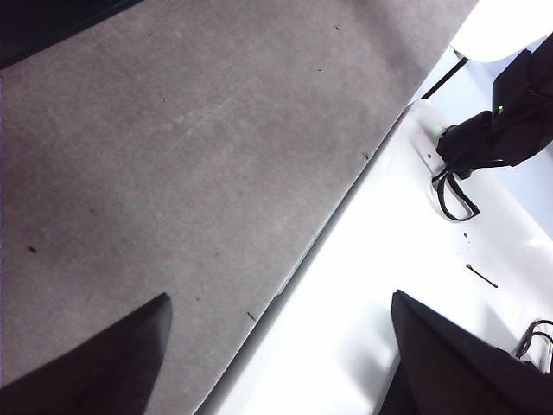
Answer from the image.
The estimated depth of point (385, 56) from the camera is 19.5 inches.
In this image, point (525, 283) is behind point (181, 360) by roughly 9.5 inches.
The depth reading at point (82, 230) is 10.4 inches.
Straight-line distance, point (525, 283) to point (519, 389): 20.8 inches.
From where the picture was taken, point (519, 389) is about 2.8 inches away.
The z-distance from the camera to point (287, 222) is 13.8 inches.
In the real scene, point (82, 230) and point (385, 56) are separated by 16.0 inches, point to point.
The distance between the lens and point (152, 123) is 12.3 inches.
